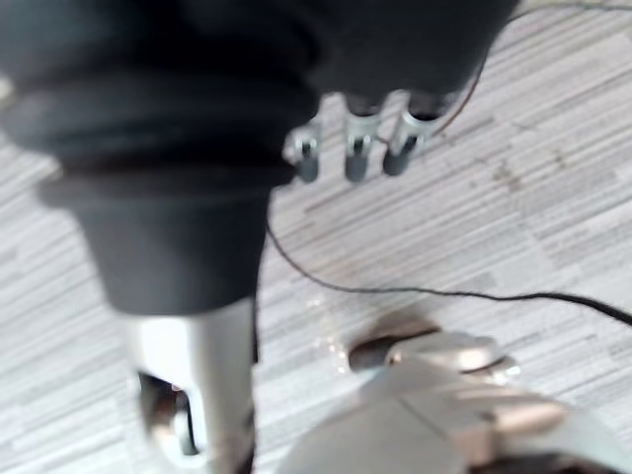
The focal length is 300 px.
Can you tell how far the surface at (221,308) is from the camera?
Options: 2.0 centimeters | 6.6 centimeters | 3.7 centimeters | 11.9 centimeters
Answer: 6.6 centimeters
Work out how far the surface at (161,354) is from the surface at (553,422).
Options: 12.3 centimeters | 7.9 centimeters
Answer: 12.3 centimeters
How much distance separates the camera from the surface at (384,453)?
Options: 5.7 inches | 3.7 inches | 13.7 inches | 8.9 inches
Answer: 3.7 inches
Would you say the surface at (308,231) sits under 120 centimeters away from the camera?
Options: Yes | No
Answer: Yes
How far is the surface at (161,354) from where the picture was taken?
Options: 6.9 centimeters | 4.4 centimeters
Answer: 6.9 centimeters
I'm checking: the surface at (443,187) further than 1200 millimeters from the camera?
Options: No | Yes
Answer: No
